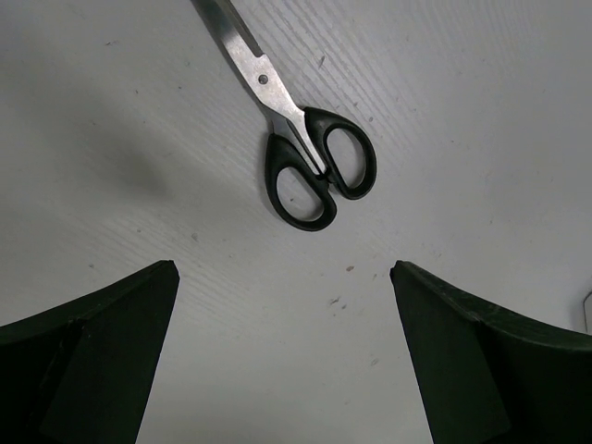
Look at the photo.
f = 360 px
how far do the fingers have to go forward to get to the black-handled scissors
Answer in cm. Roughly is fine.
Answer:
7
